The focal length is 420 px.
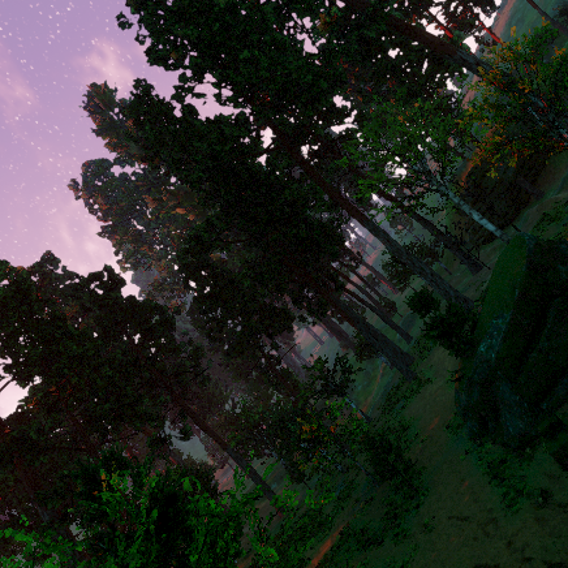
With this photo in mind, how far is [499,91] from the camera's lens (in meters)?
20.3

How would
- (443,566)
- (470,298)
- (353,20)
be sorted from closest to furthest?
(443,566)
(470,298)
(353,20)

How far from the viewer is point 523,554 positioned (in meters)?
13.0

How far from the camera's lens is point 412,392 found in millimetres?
30117

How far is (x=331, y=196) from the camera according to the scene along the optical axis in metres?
34.3

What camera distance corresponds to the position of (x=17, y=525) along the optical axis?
43623 millimetres

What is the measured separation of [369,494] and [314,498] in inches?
421

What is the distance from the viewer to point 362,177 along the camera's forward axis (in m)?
41.2

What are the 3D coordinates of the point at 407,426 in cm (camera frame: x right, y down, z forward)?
(788, 885, 2702)

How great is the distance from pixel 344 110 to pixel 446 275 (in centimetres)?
2490

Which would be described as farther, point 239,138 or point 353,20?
point 353,20

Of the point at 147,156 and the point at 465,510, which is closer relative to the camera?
the point at 465,510

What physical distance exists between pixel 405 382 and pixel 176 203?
174 ft

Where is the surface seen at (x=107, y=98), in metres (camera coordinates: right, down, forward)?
(-32.17, -34.35, 75.51)

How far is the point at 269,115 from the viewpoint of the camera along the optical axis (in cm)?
3069

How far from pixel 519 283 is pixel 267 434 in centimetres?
3776

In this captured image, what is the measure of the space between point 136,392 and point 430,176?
1351 inches

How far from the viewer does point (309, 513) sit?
32.5 m

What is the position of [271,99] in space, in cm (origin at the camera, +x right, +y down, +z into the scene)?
(-107, -1675, 3616)

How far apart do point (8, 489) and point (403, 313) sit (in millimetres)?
50401

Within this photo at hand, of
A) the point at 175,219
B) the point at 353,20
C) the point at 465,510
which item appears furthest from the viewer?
the point at 175,219

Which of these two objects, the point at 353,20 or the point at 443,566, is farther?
the point at 353,20

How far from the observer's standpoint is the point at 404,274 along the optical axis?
45.5 meters
